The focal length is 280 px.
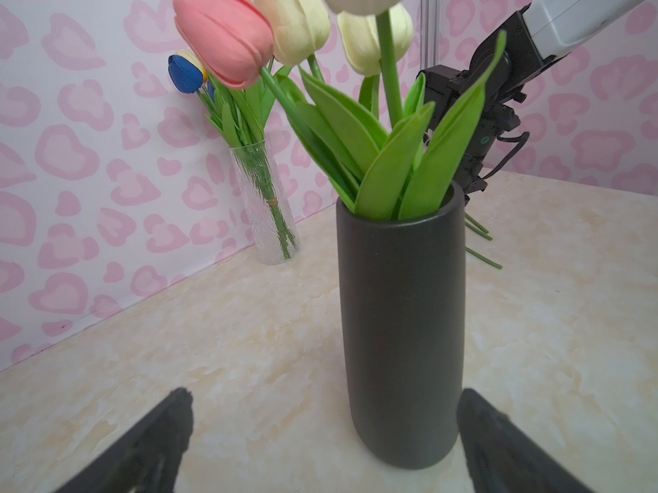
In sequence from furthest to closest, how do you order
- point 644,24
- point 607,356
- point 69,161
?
1. point 644,24
2. point 69,161
3. point 607,356

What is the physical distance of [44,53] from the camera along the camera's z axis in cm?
35.6

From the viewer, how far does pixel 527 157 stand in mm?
657

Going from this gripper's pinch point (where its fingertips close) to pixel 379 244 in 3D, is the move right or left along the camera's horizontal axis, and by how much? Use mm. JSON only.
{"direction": "right", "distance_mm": 28}

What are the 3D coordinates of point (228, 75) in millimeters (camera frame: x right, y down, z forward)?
(-48, -75, 129)

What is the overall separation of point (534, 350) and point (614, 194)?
40.0 centimetres

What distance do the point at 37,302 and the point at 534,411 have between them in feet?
2.227

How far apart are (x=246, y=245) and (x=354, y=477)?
0.467 m

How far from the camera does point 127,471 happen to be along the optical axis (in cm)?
6.3

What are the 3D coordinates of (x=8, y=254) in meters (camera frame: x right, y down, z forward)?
(-0.475, 0.011, 0.393)

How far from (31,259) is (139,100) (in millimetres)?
282

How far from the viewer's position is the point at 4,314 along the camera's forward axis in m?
0.411

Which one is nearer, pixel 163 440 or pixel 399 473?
pixel 163 440

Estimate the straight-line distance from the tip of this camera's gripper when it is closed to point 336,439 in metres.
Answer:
0.202

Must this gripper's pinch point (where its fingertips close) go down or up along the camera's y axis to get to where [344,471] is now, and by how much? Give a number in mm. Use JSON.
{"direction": "down", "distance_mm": 129}

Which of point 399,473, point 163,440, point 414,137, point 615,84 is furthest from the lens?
point 615,84

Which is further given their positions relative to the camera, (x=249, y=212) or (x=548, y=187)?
(x=548, y=187)

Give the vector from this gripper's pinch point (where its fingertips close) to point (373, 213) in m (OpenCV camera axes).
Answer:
(0.025, -0.066, 0.042)

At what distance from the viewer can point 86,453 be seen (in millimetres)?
285

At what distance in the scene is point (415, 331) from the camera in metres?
0.156

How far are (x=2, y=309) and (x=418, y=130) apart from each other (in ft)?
2.069

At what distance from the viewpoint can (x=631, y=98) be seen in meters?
0.500

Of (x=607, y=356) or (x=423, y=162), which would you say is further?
(x=607, y=356)

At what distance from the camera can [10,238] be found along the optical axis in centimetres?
38.9

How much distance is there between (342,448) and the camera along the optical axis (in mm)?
252

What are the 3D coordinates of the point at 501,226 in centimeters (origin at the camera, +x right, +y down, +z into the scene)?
(29.5, -3.2, 48.1)

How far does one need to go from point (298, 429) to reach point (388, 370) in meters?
0.152
